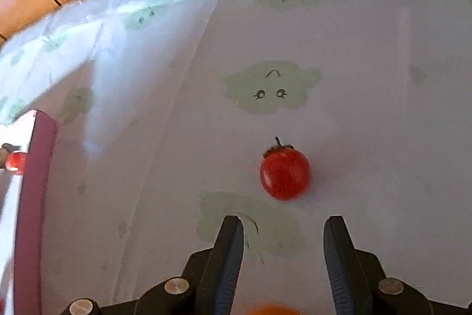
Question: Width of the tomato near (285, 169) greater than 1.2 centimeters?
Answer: Yep

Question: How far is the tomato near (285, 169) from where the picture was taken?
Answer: ~17.1 centimeters

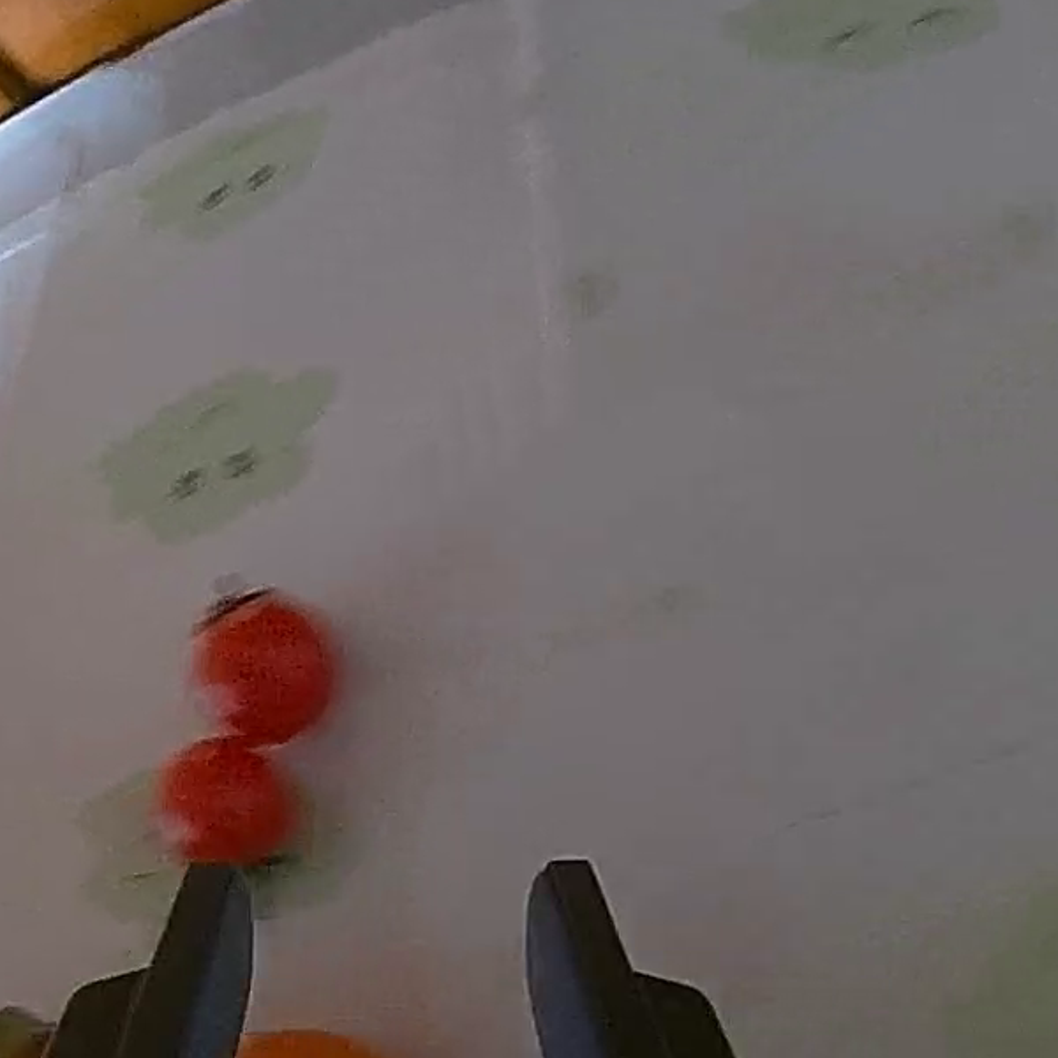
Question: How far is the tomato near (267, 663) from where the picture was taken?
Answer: ~20.7 centimeters

